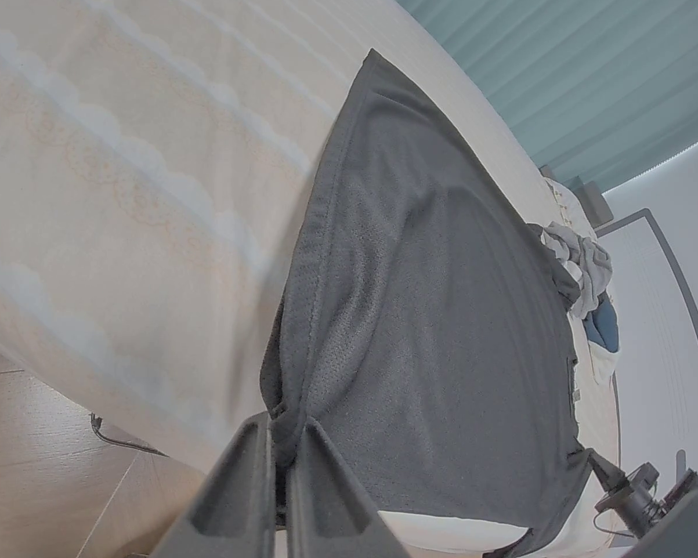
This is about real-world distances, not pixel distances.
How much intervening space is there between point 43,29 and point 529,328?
1.705 feet

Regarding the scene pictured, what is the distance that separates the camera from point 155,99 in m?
0.119

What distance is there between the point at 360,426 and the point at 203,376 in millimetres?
83

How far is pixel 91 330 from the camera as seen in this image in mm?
82

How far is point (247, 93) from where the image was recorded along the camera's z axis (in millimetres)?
168

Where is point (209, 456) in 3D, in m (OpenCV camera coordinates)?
(-0.057, 0.079, 0.111)

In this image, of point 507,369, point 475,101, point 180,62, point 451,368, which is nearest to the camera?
point 180,62

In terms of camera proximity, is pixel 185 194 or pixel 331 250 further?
pixel 331 250

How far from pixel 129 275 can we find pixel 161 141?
70 millimetres

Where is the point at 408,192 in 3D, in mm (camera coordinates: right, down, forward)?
(50, -68, 241)

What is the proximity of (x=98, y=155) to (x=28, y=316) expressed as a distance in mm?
73

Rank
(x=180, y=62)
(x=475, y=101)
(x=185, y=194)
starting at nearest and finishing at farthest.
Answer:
(x=185, y=194) → (x=180, y=62) → (x=475, y=101)

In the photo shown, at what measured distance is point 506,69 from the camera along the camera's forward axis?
4.257 feet

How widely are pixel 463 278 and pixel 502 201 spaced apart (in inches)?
9.72

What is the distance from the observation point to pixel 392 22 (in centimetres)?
59.4

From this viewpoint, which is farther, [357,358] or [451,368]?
[451,368]

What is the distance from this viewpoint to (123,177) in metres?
0.098

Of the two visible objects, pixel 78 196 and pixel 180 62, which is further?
pixel 180 62

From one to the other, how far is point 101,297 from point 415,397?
172 mm

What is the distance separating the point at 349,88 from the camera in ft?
0.870

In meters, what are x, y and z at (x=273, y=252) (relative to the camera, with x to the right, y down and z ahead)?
(-0.036, -0.013, 0.142)

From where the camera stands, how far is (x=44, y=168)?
0.074 metres

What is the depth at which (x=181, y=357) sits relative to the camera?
100 millimetres
